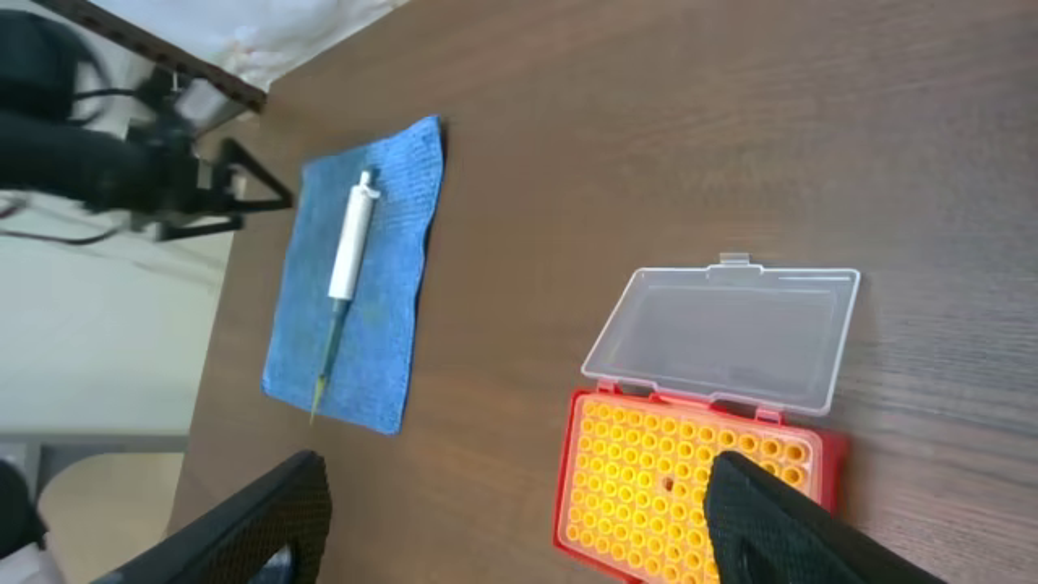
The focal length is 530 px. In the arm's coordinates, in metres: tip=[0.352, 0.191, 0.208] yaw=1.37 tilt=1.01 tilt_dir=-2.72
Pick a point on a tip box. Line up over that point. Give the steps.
Tip box: pixel (681, 485)
Where the gripper would land: (793, 466)
Error right in the image ~ -0.048 m
Error up in the image ~ -0.011 m
Image right, in the arm's axes = (cos(yaw), sin(yaw)) = (cos(1.37), sin(1.37)) = (0.199, 0.980)
Image up, in the arm's axes = (-sin(yaw), cos(yaw)) = (-0.980, 0.199)
Move = error right * image right + error up * image up = -0.048 * (0.199, 0.980) + (-0.011) * (-0.980, 0.199) = (0.001, -0.049) m
New position = tip + move = (0.352, 0.191) + (0.001, -0.049) = (0.353, 0.142) m
Distance to move = sqrt(0.001**2 + (-0.049)**2) = 0.049 m
Lined up before moving (within 0.02 m)? 0.049 >= 0.02, so no
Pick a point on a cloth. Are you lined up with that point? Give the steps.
Cloth: pixel (381, 309)
Where the gripper would land: (793, 466)
Error right in the image ~ -0.377 m
Error up in the image ~ 0.131 m
Image right, in the arm's axes = (cos(yaw), sin(yaw)) = (cos(1.37), sin(1.37)) = (0.199, 0.980)
Image up, in the arm's axes = (-sin(yaw), cos(yaw)) = (-0.980, 0.199)
Move = error right * image right + error up * image up = -0.377 * (0.199, 0.980) + 0.131 * (-0.980, 0.199) = (-0.203, -0.343) m
New position = tip + move = (0.352, 0.191) + (-0.203, -0.343) = (0.149, -0.152) m
Distance to move = sqrt((-0.203)**2 + (-0.343)**2) = 0.399 m
Lined up (within 0.02 m)? 0.399 >= 0.02, so no
